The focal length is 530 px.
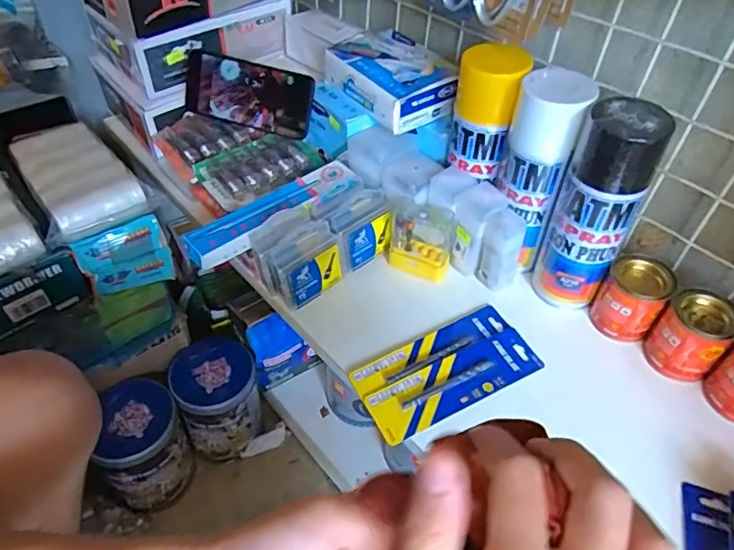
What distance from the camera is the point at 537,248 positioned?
53.6 cm

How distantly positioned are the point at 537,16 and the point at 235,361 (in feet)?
1.79

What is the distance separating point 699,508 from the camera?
1.367 feet

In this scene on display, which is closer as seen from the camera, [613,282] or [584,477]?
[584,477]

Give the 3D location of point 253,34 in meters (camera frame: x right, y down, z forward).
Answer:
(-0.149, -0.315, 0.678)

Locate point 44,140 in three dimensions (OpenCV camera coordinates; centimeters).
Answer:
(-39.3, -16.4, 62.7)

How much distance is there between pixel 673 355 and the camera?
0.48 m

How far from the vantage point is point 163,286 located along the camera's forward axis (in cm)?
65.9

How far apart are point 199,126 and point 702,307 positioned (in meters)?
0.58

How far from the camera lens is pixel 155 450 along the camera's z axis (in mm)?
645

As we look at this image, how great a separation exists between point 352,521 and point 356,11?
677mm

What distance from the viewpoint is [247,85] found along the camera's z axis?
0.63 metres

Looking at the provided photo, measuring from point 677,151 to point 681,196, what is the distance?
0.05 m

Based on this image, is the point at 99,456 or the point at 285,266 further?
the point at 99,456

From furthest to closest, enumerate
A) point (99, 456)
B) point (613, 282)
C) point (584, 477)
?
point (99, 456) → point (613, 282) → point (584, 477)

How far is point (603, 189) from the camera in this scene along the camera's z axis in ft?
1.44

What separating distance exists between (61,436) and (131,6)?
45.2 cm

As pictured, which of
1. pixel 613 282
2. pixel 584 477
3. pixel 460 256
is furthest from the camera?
pixel 460 256

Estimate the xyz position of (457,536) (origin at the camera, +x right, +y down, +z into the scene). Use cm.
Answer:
(3.3, 9.7, 20.0)

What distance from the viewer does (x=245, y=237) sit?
53.3cm

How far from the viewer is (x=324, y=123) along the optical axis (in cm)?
63.5

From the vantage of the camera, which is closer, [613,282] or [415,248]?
[613,282]

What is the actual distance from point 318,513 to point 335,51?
528 millimetres
